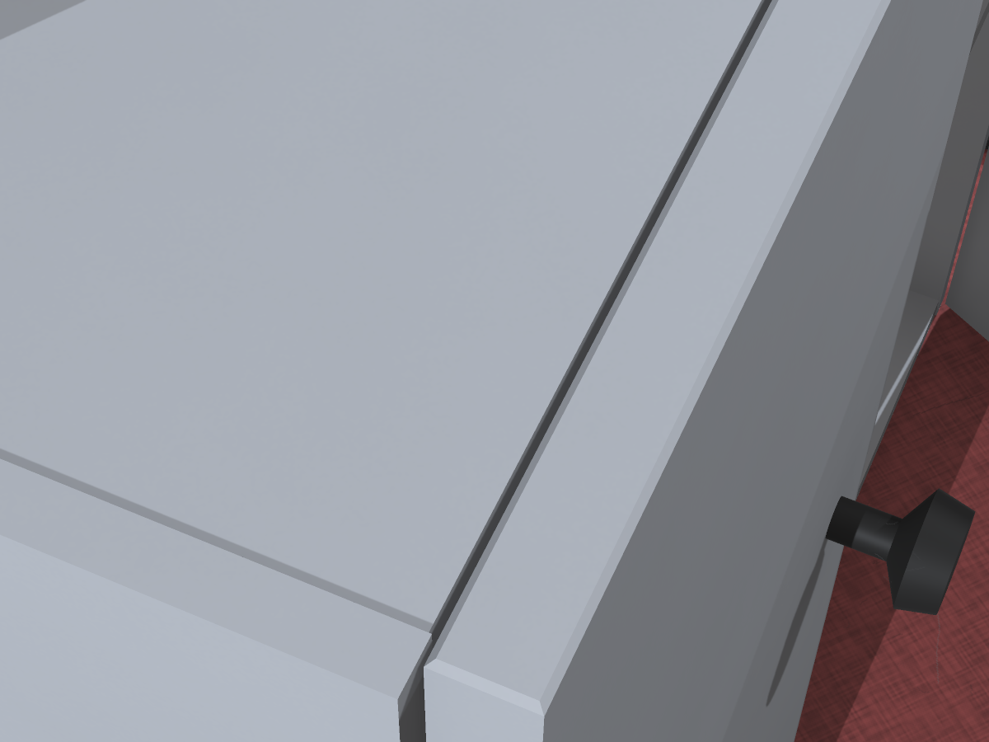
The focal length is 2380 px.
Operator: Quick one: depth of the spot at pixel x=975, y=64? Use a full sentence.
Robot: From where the picture was taken, the spot at pixel x=975, y=64 is about 724 millimeters away.
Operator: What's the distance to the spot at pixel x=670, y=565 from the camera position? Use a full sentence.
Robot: The estimated depth of the spot at pixel x=670, y=565 from the camera is 300 millimeters.
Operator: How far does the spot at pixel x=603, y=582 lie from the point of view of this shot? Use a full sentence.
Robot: The distance between the lens and the spot at pixel x=603, y=582 is 258 millimeters.
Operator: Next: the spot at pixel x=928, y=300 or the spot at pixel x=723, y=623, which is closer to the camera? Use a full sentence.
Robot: Checking the spot at pixel x=928, y=300 against the spot at pixel x=723, y=623, the one with less depth is the spot at pixel x=723, y=623.
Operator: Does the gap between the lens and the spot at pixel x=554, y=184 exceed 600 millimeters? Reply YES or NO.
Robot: NO
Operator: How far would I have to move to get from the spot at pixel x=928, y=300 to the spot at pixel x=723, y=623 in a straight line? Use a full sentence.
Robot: From the spot at pixel x=928, y=300 to the spot at pixel x=723, y=623 it is 454 millimeters.
